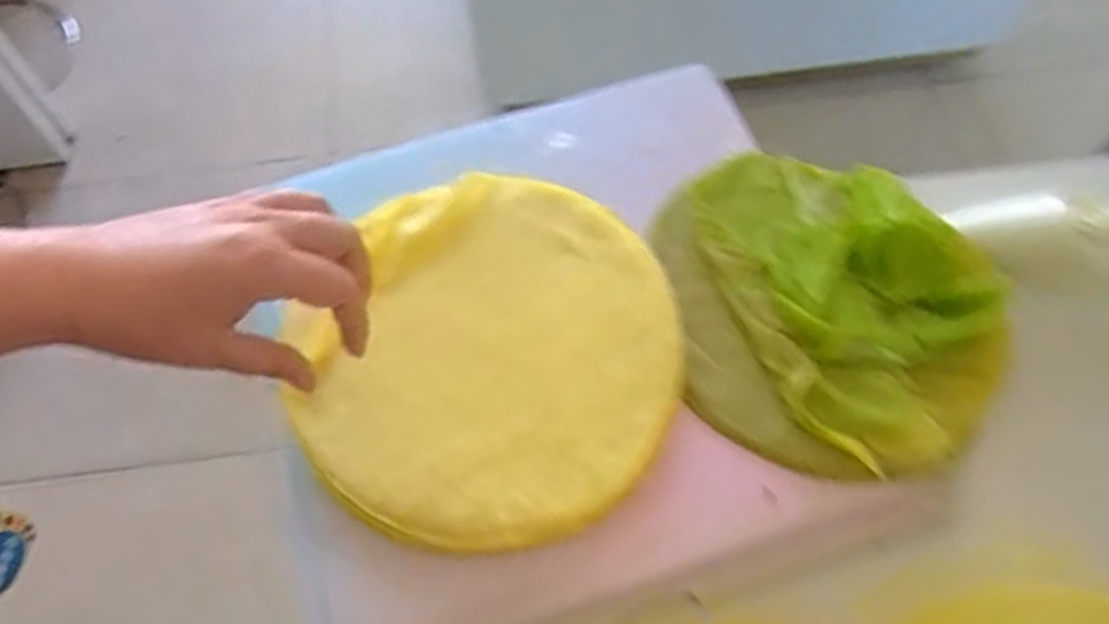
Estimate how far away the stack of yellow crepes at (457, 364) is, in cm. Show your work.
Edges: (280, 339), (683, 339)
True size ~ 21.4 cm
Apparent size = 683 - 280 = 403 px
Focal length ~ 880 px
Distance from the camera = focal length * true size / apparent size = 880 * 21.4 / 403 = 46.7 cm
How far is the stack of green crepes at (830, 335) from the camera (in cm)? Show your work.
Edges: (673, 287), (1008, 287)
True size ~ 18.3 cm
Apparent size = 1008 - 673 = 335 px
Distance from the camera = focal length * true size / apparent size = 880 * 18.3 / 335 = 48.1 cm
